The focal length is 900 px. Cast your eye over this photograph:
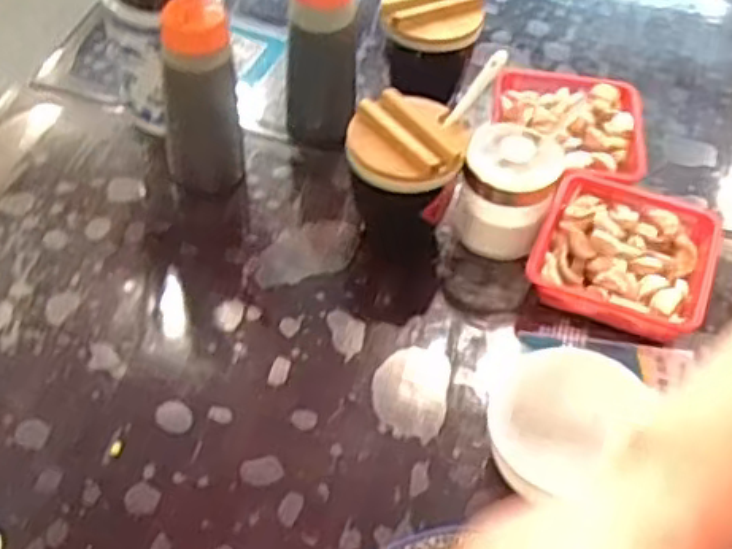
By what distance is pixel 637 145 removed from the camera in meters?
0.770

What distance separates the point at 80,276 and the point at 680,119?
57.6 cm

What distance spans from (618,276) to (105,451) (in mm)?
397

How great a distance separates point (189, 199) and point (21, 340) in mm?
176

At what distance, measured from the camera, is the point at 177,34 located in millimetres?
658

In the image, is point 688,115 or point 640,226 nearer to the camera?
point 640,226

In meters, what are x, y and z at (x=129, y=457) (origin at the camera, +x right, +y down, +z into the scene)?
(-0.156, 0.121, 0.597)

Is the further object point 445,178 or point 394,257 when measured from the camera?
point 394,257

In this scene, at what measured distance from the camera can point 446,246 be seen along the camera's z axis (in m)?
0.739

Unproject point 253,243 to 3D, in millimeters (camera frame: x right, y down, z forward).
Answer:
(-90, -25, 720)

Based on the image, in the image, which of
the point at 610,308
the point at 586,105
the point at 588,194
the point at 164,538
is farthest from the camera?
the point at 586,105

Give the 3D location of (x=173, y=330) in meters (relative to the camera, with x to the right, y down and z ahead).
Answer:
(-0.141, 0.042, 0.666)

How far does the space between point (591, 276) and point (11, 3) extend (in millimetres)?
2085

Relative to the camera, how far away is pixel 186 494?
58.5 centimetres

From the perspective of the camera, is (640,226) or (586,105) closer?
(640,226)

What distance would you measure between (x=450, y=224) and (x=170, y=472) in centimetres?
29.3

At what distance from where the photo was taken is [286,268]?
70.4 cm

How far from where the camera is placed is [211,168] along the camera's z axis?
0.742m

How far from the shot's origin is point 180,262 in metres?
0.712

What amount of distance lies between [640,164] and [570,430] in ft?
0.880

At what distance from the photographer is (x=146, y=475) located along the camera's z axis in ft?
1.933

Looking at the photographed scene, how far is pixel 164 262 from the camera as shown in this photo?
2.331ft

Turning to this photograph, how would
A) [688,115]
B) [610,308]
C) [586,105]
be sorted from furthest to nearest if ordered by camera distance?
[688,115]
[586,105]
[610,308]
